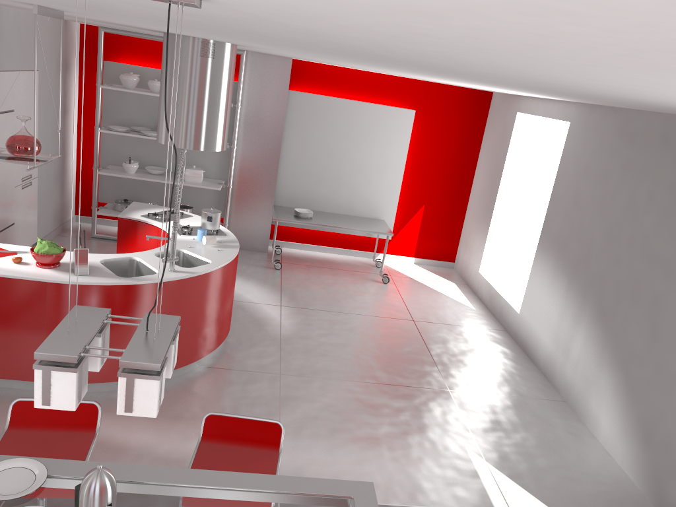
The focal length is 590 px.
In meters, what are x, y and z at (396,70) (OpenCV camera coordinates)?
(0.52, -1.62, 5.20)

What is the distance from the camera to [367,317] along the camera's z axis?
21.3ft

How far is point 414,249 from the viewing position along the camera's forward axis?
8.69 metres

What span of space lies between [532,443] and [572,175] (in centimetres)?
263

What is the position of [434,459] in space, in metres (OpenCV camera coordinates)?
(0.69, 1.47, 4.18)

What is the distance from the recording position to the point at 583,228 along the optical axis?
5.38m

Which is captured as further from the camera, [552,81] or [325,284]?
[325,284]

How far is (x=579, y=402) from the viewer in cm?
511

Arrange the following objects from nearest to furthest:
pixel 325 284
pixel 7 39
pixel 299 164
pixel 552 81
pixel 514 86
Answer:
pixel 552 81 → pixel 514 86 → pixel 7 39 → pixel 325 284 → pixel 299 164

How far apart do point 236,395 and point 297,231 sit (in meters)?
4.14

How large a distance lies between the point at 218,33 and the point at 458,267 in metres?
5.98

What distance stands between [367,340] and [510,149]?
10.6ft

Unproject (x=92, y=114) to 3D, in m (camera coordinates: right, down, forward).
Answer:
(-3.23, -1.83, 7.72)

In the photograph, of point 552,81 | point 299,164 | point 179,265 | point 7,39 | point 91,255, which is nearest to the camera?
point 552,81

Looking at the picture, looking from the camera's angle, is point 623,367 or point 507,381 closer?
point 623,367

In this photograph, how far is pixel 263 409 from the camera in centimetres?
444

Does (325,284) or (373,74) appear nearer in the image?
(325,284)

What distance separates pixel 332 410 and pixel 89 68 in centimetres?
565

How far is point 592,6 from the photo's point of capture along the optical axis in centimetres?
67

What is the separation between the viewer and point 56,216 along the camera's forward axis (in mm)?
7395

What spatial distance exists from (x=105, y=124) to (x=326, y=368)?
14.9ft

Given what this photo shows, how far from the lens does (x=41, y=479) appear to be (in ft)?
6.58

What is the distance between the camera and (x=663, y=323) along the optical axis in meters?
4.18
